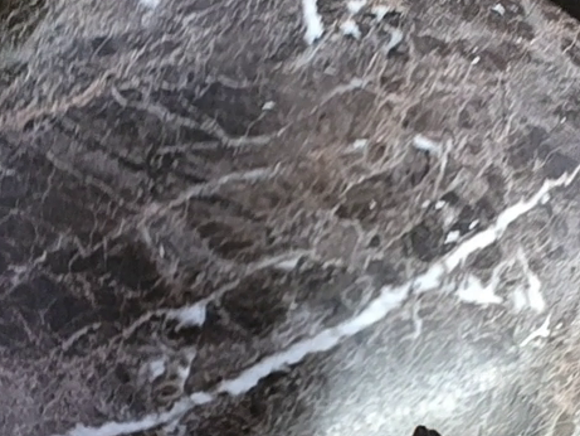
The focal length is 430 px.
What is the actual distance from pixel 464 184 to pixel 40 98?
0.146 m

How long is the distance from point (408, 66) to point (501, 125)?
44 millimetres

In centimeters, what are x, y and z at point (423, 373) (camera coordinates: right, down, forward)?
(4.5, 5.2, 13.4)

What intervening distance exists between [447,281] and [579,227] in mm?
73

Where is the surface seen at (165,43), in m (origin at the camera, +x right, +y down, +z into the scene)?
(-0.041, -0.056, 0.129)

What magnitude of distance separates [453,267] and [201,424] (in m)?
0.097

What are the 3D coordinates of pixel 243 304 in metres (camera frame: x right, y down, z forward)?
(-0.014, 0.025, 0.125)

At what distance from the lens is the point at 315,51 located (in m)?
0.139

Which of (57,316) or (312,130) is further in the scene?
(312,130)

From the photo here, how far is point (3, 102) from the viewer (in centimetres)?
11.6

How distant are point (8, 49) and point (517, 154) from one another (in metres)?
0.190

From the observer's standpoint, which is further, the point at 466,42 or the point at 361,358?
the point at 466,42

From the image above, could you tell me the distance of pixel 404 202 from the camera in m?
0.139

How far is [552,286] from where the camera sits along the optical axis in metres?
0.149

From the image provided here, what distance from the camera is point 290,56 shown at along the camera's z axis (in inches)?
5.38

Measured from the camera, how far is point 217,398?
0.395 ft

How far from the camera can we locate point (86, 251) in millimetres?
118

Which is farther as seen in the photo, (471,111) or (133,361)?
(471,111)

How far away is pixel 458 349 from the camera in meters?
0.138

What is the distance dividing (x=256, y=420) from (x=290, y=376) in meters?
0.018

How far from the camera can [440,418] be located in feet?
0.439
